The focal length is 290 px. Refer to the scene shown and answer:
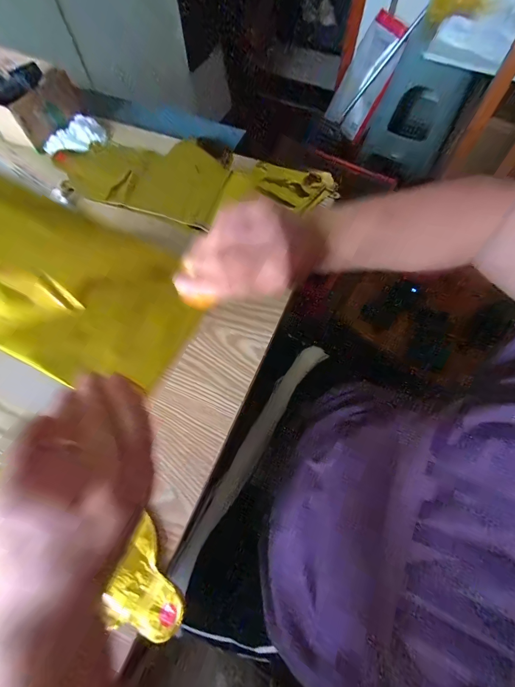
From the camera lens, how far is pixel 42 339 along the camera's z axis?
22.8 centimetres

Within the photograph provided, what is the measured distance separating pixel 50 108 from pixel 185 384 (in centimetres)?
54.0

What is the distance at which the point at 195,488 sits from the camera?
291 mm

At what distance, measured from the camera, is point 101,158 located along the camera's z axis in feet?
1.66

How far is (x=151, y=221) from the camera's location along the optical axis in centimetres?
43.9

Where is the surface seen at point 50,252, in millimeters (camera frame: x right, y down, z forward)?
(-165, -72, 234)

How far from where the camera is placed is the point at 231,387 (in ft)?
1.09

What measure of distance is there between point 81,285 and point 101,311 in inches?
1.02

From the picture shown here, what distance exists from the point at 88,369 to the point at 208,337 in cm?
14.5

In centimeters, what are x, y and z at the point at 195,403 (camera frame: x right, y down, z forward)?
(-6.9, 6.6, 32.5)

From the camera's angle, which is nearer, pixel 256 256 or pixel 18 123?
pixel 256 256

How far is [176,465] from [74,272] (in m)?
0.20

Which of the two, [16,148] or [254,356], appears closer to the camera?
[254,356]

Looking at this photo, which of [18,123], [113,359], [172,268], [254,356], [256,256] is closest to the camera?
[256,256]

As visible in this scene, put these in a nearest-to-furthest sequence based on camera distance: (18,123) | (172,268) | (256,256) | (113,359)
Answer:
1. (256,256)
2. (113,359)
3. (172,268)
4. (18,123)

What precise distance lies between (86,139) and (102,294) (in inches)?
17.12

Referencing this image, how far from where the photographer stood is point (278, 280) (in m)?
0.23

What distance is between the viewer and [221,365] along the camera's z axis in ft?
1.12

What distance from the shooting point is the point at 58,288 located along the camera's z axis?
0.23 metres

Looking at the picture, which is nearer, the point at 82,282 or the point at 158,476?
the point at 82,282

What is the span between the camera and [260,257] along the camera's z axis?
22.1 cm

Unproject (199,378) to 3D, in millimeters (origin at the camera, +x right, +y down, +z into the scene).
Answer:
(-67, 40, 338)

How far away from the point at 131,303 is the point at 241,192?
0.34 metres
